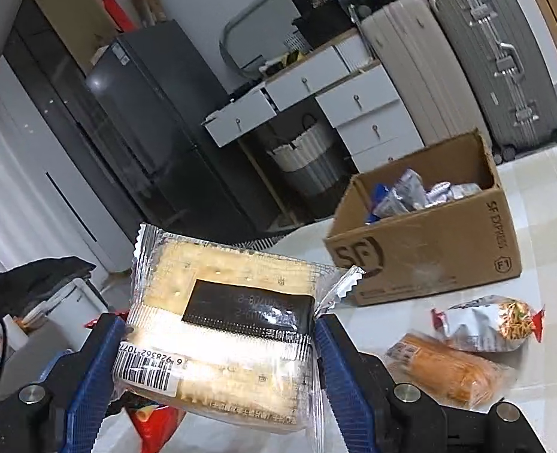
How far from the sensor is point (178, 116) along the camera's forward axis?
1.912m

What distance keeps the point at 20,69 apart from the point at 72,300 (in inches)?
98.58

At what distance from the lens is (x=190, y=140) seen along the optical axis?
1.973 meters

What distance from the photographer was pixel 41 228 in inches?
115.45

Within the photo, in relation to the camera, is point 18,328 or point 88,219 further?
point 88,219

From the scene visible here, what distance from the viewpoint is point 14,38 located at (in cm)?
208.7

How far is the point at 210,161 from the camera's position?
6.600ft

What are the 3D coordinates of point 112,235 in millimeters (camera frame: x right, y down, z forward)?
(-1425, 77, 2965)

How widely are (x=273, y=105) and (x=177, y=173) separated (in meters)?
0.824

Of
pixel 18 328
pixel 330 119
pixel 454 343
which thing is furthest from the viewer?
pixel 330 119

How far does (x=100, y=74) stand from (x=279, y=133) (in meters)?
1.190

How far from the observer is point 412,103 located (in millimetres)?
1385

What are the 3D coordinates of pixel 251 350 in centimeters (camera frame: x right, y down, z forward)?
(-0.8, 3.9, 11.3)

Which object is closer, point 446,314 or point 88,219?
point 446,314

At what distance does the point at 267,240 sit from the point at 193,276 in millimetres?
1995

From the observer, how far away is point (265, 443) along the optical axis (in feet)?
1.027

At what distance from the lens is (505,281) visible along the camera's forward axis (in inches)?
12.28

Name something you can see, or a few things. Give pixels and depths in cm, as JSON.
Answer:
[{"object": "orange snack pack", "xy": [450, 370], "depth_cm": 24.4}, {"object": "silver snack bag", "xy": [489, 322], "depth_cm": 22.6}, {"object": "grey fridge", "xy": [154, 127], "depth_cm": 203.3}]
